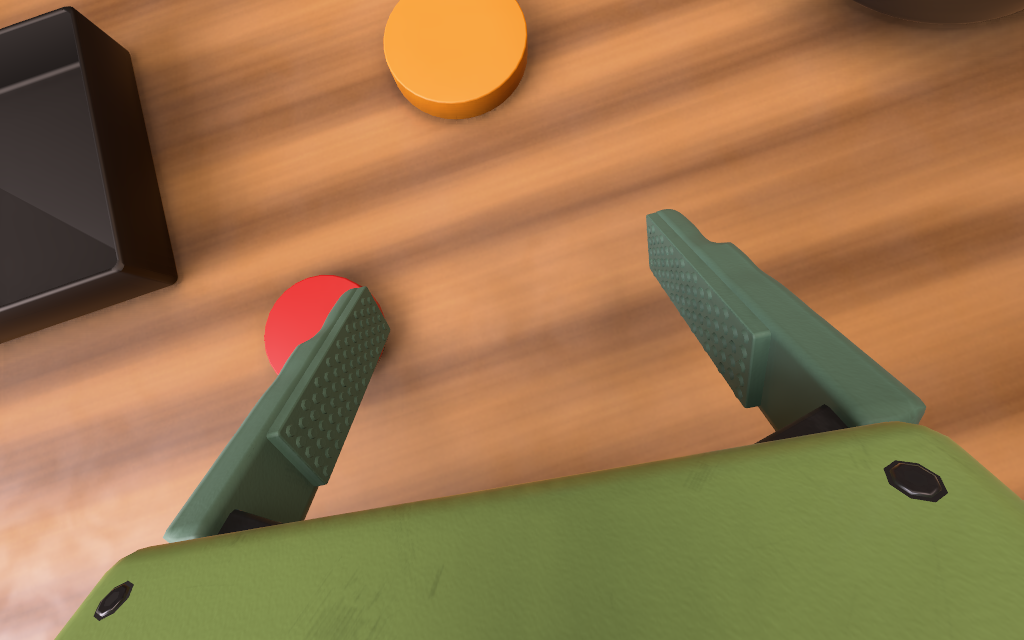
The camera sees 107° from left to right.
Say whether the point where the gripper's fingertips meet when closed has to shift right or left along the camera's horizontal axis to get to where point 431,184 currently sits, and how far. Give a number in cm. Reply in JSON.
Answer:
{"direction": "left", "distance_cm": 3.9}

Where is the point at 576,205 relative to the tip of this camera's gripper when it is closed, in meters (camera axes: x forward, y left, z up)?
(0.044, -0.034, 0.040)

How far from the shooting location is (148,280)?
0.594ft

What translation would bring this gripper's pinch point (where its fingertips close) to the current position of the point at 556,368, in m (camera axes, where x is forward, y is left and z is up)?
(0.034, -0.023, -0.039)

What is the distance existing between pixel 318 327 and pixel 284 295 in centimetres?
2.3

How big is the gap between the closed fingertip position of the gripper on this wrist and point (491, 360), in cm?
5.1

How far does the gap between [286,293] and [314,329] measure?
0.075ft

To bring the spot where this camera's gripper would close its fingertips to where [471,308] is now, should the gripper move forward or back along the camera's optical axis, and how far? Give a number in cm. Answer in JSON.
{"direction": "forward", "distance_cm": 4.0}

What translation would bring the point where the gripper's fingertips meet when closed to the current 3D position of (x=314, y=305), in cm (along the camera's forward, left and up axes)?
(3.5, 9.1, -0.9)

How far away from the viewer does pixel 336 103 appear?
7.98 inches

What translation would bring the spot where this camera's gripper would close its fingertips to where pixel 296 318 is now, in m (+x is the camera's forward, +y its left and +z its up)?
(0.035, 0.099, -0.015)

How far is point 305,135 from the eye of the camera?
20.1cm

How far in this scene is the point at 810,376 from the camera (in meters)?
0.065

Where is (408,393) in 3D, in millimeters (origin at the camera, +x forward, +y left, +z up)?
(181, 49, -35)

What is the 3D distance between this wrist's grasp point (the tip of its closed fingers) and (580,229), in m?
0.062

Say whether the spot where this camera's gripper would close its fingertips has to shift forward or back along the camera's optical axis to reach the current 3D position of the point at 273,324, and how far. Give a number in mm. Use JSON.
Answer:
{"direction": "forward", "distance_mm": 35}

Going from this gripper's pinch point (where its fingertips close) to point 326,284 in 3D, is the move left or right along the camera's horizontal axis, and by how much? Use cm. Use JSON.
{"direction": "left", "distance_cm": 8.6}

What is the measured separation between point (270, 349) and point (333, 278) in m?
0.044

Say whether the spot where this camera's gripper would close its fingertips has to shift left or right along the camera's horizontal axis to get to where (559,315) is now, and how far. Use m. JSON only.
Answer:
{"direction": "right", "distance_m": 0.024}

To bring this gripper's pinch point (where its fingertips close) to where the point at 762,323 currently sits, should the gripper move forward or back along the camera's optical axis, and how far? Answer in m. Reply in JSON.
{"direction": "back", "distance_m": 0.068}
